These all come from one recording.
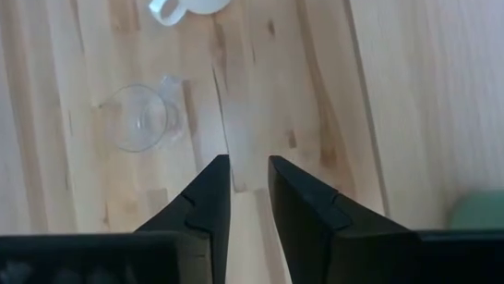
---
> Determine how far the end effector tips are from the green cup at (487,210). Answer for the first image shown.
17.9 centimeters
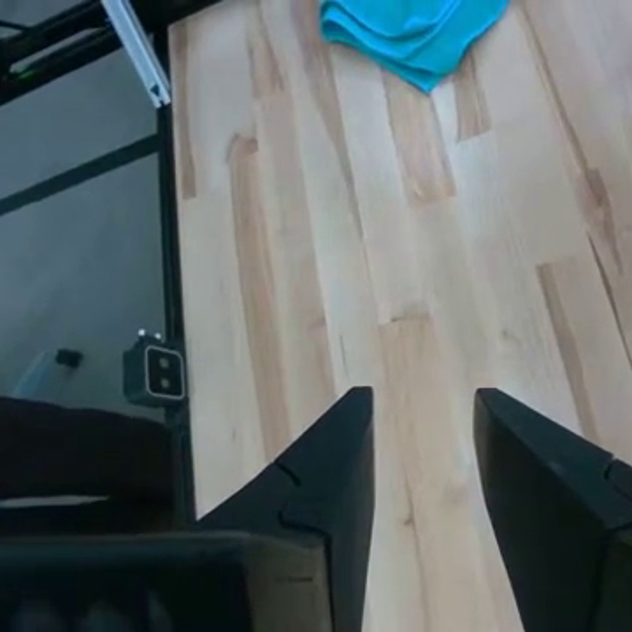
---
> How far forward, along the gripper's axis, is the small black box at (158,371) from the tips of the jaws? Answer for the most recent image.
33.8 centimeters
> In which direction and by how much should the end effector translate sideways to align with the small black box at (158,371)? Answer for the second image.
left by 20.0 centimeters
